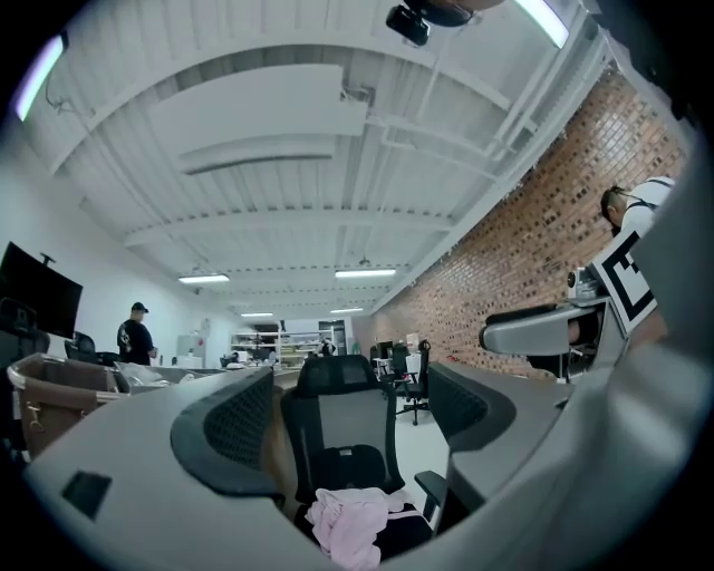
Question: In this picture, how far from the camera is the spot at pixel x=296, y=215 (cm)? Roughly is fine. Spell it out.
Answer: two hundred four centimetres

Question: how far away is the spot at pixel x=286, y=272 from the camera in this shot
I need it in cm. Roughly is fine. Spell it out.
Answer: three hundred sixty-two centimetres

Question: please estimate depth for the spot at pixel x=471, y=291
I need it in cm. Roughly is fine. Spell it out.
Answer: two hundred fifteen centimetres

Question: What's the range from the camera to the spot at pixel x=456, y=319 (cm)? Roughly is fine. Spell it out.
Answer: two hundred forty-five centimetres

Question: If I drew a straight line from the spot at pixel x=296, y=215 to the spot at pixel x=456, y=319, how long would it be (cm)? Roughly is fine. Spell it out.
Answer: two hundred eighty-five centimetres

Question: Would the spot at pixel x=259, y=339 be more than 340 centimetres from the camera in this shot?
Answer: yes

Question: i need the depth for the spot at pixel x=247, y=219
I need it in cm. Roughly is fine. Spell it out.
Answer: one hundred ninety-two centimetres

